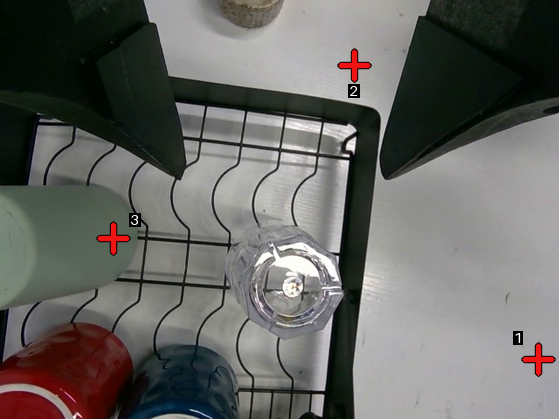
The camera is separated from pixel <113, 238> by 25 centimetres.
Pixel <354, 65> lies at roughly 35 centimetres from the camera.
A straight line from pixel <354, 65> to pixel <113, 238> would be 28 centimetres long.
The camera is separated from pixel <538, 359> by 37 centimetres.
